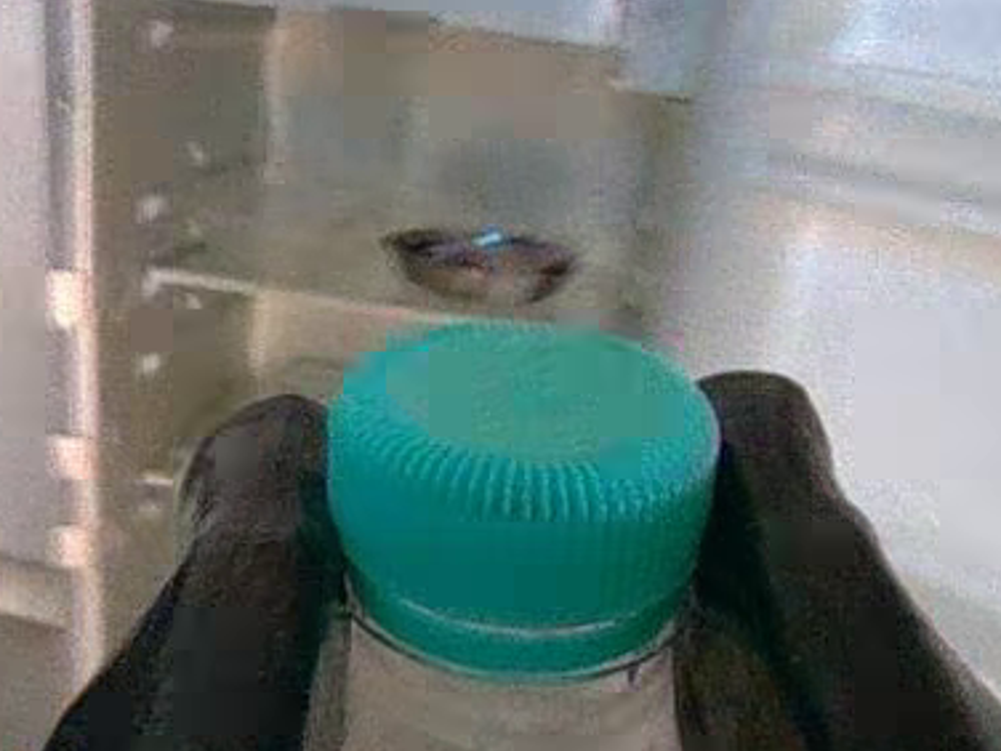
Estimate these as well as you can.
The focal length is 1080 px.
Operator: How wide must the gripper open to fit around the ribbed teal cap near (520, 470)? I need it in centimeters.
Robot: 2.7 cm
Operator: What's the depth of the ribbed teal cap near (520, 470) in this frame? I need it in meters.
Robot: 0.072 m
